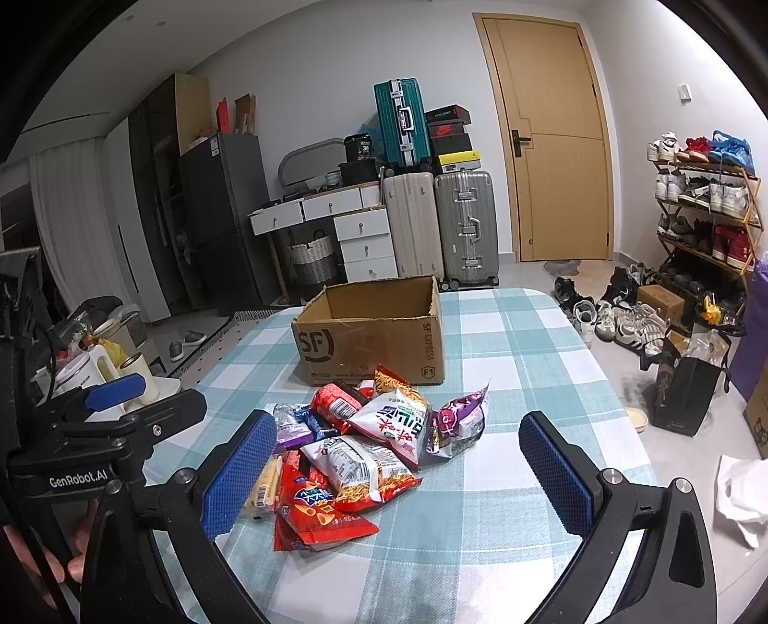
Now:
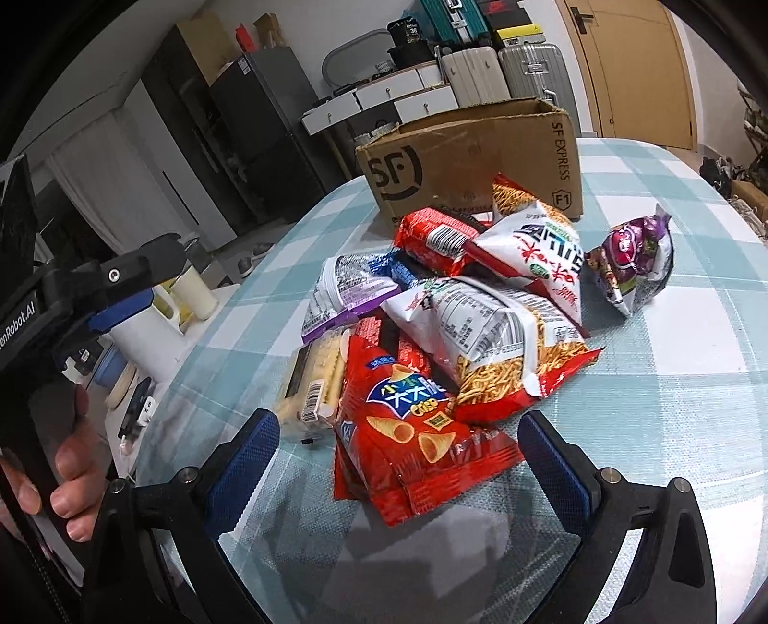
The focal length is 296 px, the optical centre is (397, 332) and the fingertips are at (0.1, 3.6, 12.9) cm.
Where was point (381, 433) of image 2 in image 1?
[301, 511]
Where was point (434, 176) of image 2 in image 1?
[341, 352]
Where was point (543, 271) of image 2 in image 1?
[391, 435]
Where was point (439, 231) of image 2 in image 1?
[337, 403]
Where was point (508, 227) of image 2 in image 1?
[376, 406]
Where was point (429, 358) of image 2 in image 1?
[326, 478]
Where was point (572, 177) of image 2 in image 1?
[436, 357]
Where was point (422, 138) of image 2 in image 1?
[336, 325]
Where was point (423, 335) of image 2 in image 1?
[322, 467]
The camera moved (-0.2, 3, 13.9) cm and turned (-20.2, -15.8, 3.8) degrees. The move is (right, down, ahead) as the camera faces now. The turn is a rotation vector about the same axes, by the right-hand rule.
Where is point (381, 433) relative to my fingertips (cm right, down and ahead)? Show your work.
Same point in image 1: (301, 511)
Lens distortion: too large to triangulate
Depth by eye ≈ 9.3 cm
Right of the camera = (x - centre x) × depth / focal length = (381 - 397) × 9.3 / 296 = -0.5 cm
Down from the camera = (y - centre y) × depth / focal length = (433 - 332) × 9.3 / 296 = 3.2 cm
From the fingertips = (right, down, depth) - fingertips = (-0.5, 3.2, 9.3) - (0.1, 3.6, 12.9) = (-0.6, -0.4, -3.6) cm
Would the fingertips close on that exact spot? maybe
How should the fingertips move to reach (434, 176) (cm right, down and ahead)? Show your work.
Same point in image 1: (341, 352)
Lens distortion: too large to triangulate
Depth by eye ≈ 23.5 cm
Right of the camera ≈ 3.3 cm
Down from the camera ≈ -13.8 cm
From the fingertips = (right, down, depth) - fingertips = (3.3, -13.8, 23.5) - (0.1, 3.6, 12.9) = (3.2, -17.4, 10.6) cm
Would the fingertips close on that exact spot? no
